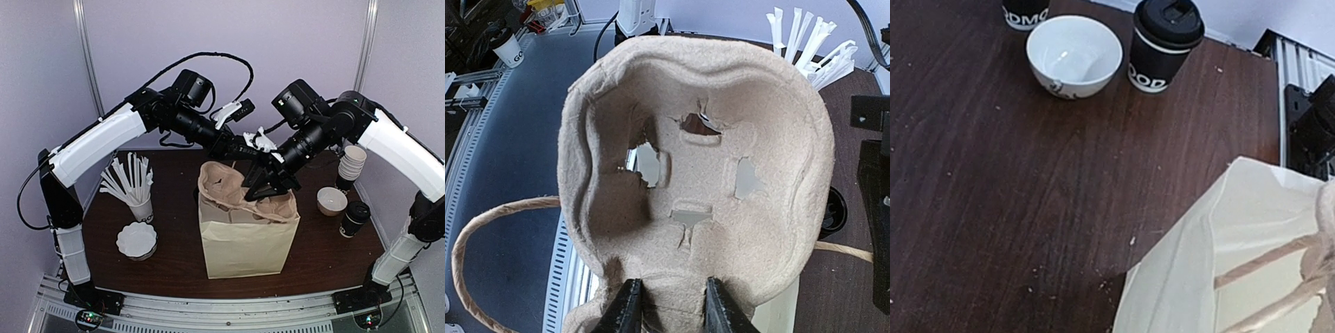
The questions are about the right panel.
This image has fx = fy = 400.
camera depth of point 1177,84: 55.6 cm
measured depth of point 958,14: 54.7 cm
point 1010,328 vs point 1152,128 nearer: point 1010,328
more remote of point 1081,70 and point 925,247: point 1081,70
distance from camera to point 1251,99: 57.1 cm
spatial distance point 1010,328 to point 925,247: 12.5 cm
